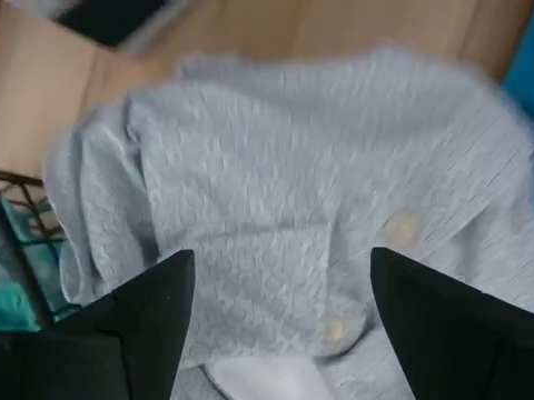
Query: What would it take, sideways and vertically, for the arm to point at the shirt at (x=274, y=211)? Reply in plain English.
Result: In the plane perpendicular to the gripper's axis, the tool must move to align with the shirt at (x=274, y=211) by 2 mm left and 1 mm up.
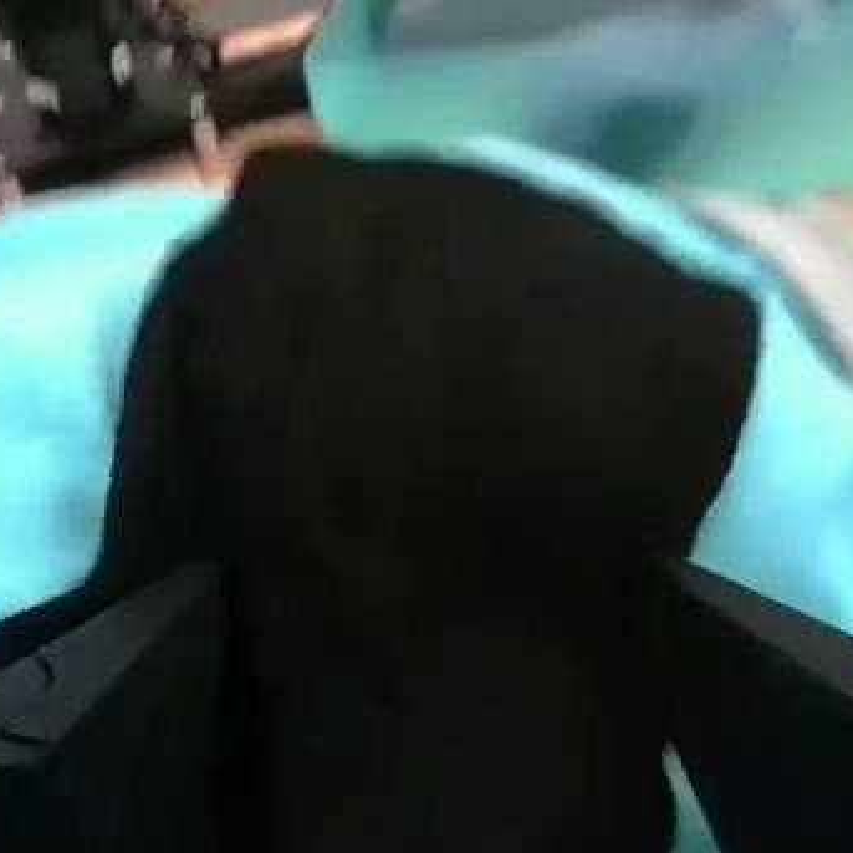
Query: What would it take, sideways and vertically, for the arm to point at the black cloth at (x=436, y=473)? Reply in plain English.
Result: In the plane perpendicular to the gripper's axis, the tool must move to align with the black cloth at (x=436, y=473) by 1 mm left and 15 mm up.
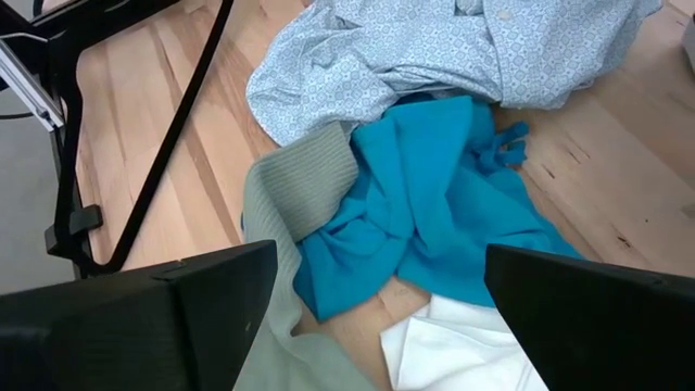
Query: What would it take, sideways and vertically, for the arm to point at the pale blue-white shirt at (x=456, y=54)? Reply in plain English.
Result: In the plane perpendicular to the gripper's axis, the tool must move to align with the pale blue-white shirt at (x=456, y=54) by 52 mm right and 62 mm up.
